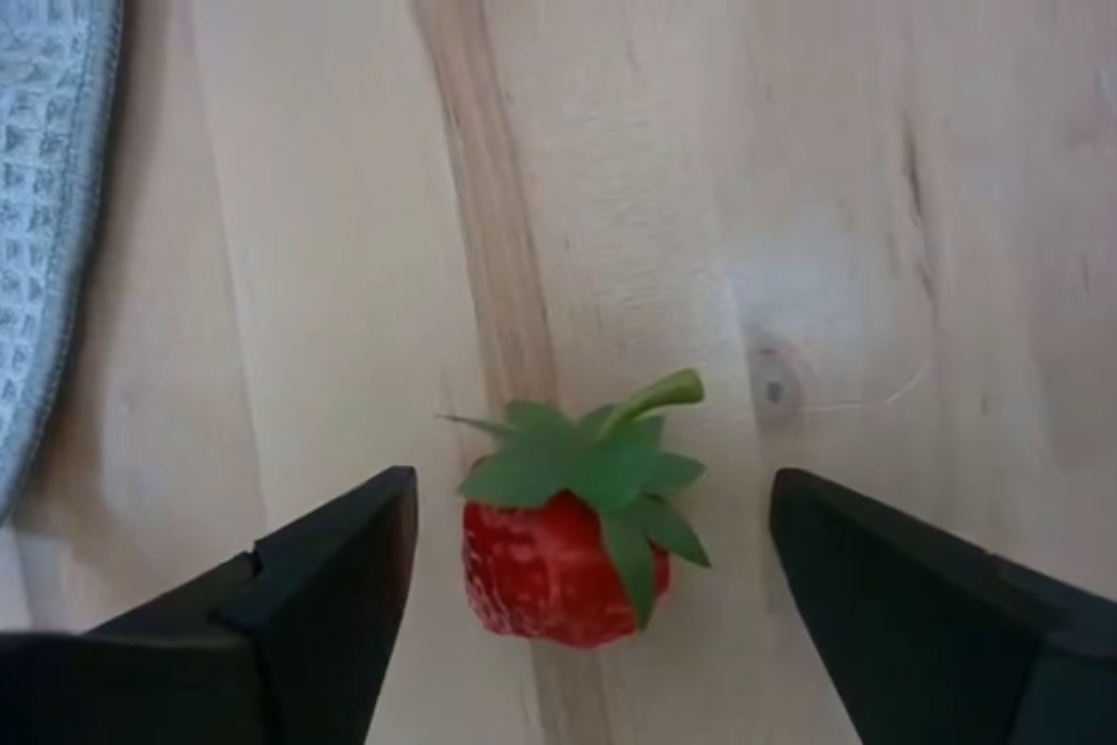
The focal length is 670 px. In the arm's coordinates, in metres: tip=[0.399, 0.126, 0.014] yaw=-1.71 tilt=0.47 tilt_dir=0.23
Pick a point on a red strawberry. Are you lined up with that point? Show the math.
Red strawberry: pixel (569, 532)
Where the gripper would land: (599, 496)
Error right in the image: about -0.005 m
Error up in the image: about -0.006 m
Image right, in the arm's axes = (cos(yaw), sin(yaw)) = (cos(-1.71), sin(-1.71)) = (-0.139, -0.990)
Image up, in the arm's axes = (-sin(yaw), cos(yaw)) = (0.990, -0.139)
Move = error right * image right + error up * image up = -0.005 * (-0.139, -0.990) + (-0.006) * (0.990, -0.139) = (-0.005, 0.006) m
Target = tip + move = (0.399, 0.126) + (-0.005, 0.006) = (0.394, 0.132) m
Distance to move = sqrt((-0.005)^2 + 0.006^2) = 0.008 m
Lined up (within 0.02 m)? 0.008 < 0.02, so yes
